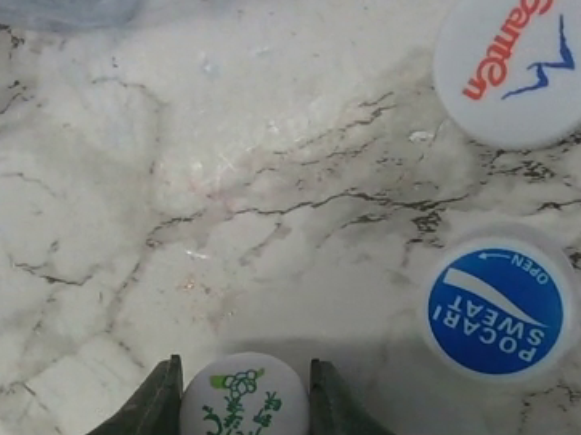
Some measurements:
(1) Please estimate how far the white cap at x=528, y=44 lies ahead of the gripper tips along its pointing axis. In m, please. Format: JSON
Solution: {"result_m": 0.024}
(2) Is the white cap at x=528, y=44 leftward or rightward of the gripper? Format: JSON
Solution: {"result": "right"}
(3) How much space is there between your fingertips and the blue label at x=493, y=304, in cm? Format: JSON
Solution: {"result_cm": 5.8}
